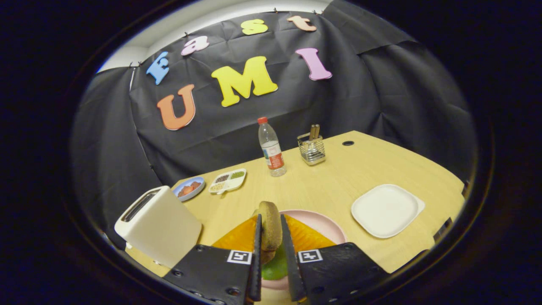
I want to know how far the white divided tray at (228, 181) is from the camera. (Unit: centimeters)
51.9 cm.
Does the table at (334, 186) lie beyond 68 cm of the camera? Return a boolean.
False
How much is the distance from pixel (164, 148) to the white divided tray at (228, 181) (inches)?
Roughly 25.1 in.
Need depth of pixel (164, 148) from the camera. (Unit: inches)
Roughly 28.0 in from the viewpoint.
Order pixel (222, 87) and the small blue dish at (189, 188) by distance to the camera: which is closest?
The small blue dish at (189, 188) is in front.
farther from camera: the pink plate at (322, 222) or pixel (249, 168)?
It's pixel (249, 168).
